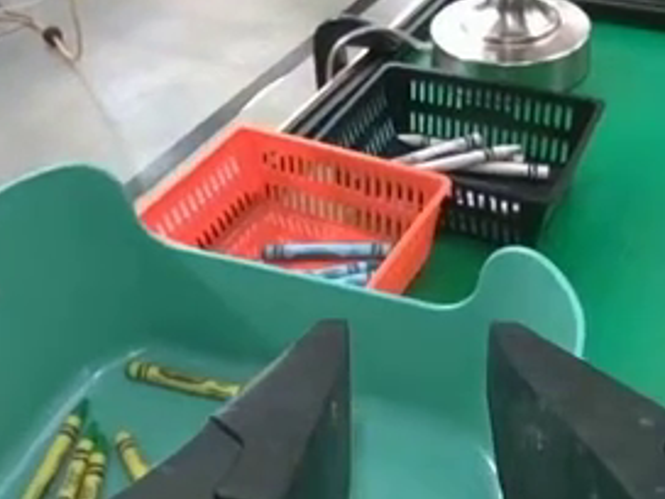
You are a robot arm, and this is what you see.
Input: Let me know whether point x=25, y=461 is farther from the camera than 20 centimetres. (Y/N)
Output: Y.
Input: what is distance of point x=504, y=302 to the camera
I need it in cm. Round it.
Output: 32 centimetres.
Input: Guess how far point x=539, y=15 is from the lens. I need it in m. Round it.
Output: 0.60 metres.
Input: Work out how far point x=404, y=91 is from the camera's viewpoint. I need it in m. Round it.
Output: 0.56 metres.
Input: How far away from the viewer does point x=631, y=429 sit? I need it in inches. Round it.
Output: 3 inches.
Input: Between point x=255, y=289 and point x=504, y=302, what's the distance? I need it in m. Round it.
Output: 0.13 metres.
